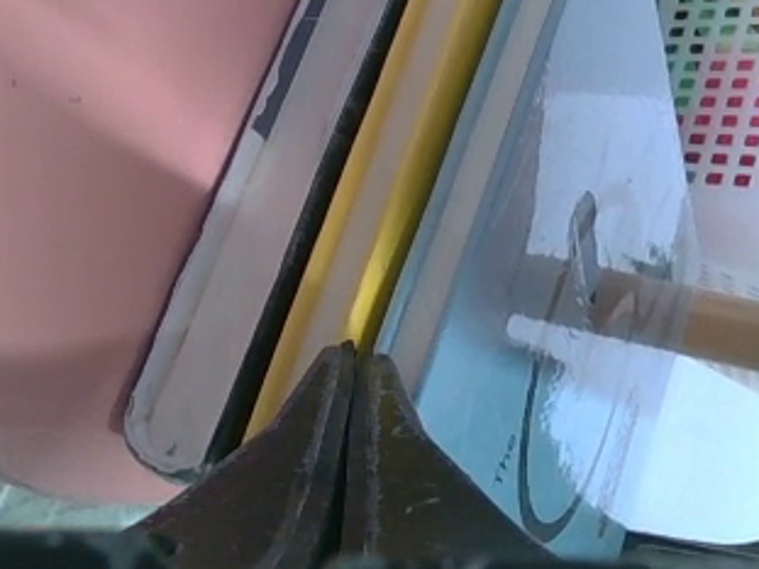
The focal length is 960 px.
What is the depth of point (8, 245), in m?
0.138
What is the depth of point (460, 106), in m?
0.168
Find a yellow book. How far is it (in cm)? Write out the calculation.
Position in the image: (445, 25)
Edges: (338, 188), (418, 219)
Size in pixels = √((418 − 338)² + (219 − 188)²) = 86 px
Real size ≈ 1.5 cm
Distance = focal length × real size ÷ size in pixels = 960 × 1.5 ÷ 86 = 16.7 cm
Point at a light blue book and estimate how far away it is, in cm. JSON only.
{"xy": [560, 189], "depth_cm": 19.7}
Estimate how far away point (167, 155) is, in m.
0.163
